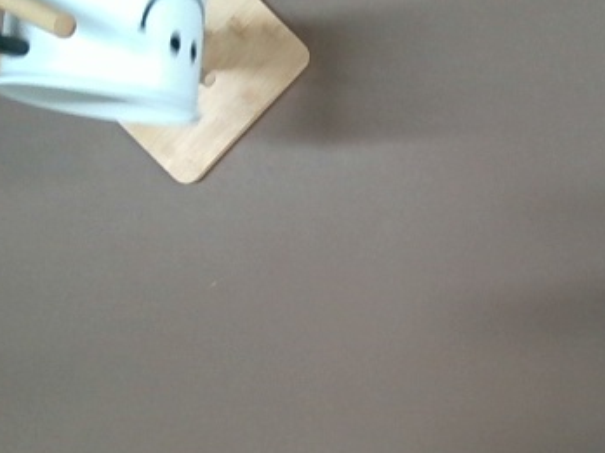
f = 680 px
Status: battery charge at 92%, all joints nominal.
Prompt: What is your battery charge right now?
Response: 92%

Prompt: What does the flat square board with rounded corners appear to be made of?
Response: Wood, possibly bamboo

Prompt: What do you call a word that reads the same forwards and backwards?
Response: It's called a palindrome.

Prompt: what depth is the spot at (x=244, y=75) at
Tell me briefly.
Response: About 58.6 cm from the camera.

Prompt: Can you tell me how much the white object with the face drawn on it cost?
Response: Can't tell from the photo

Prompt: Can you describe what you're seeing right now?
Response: A white object with a simple black face drawn on it is near a light wooden board at the upper left, with a plain grey-brown surface filling the rest of the view.

